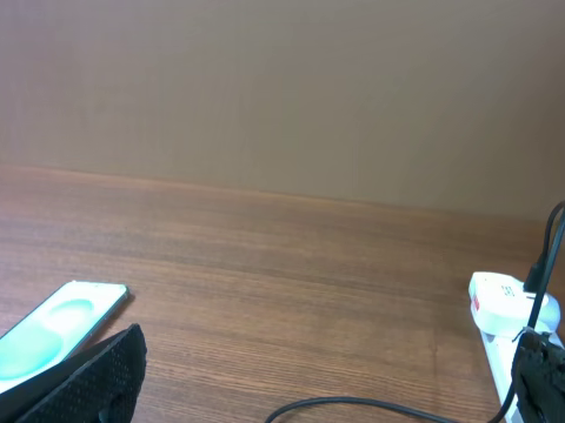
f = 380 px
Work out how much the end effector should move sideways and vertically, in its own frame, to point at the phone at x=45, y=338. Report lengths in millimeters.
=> left: 242, down: 160
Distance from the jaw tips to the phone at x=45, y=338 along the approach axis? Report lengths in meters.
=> 0.172
